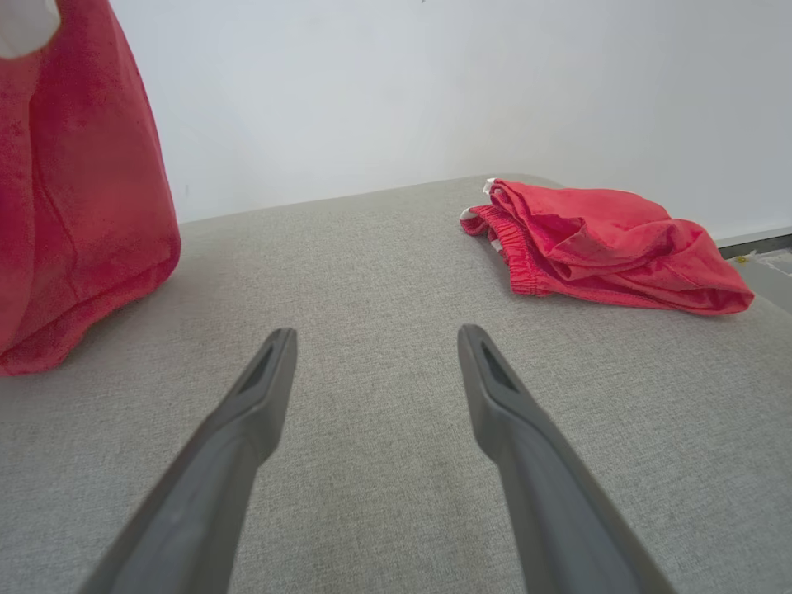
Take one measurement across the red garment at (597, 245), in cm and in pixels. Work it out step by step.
Actual span ≈ 18.6 cm
Opposite edges: (464, 230), (723, 259)
Apparent span = √((723 − 464)² + (259 − 230)²) = 261 px
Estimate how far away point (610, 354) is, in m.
0.239
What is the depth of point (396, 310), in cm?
27.8
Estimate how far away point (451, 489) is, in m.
0.186
